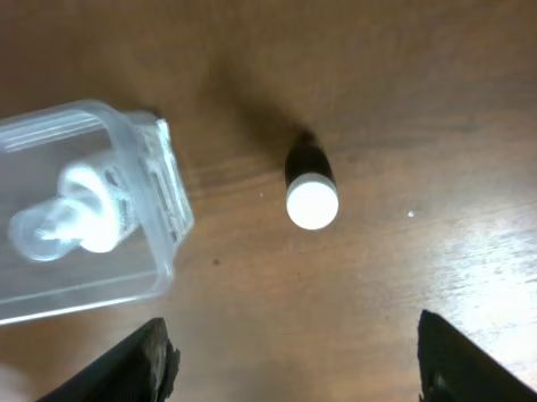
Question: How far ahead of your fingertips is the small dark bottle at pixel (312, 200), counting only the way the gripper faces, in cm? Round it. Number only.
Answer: 12

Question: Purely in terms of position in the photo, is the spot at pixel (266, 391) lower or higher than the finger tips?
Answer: lower

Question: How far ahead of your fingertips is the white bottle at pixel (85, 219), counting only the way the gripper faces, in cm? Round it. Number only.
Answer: 12

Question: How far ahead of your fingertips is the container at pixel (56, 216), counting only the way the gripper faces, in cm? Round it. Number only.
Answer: 12

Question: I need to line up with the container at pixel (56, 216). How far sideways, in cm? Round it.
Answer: 13 left

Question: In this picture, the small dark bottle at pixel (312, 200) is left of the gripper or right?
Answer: right

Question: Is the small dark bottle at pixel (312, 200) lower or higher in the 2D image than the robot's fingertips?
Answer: higher

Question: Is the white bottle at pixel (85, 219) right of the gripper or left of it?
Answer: left

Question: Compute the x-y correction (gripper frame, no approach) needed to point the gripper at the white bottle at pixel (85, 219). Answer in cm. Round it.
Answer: 12 left, 3 down

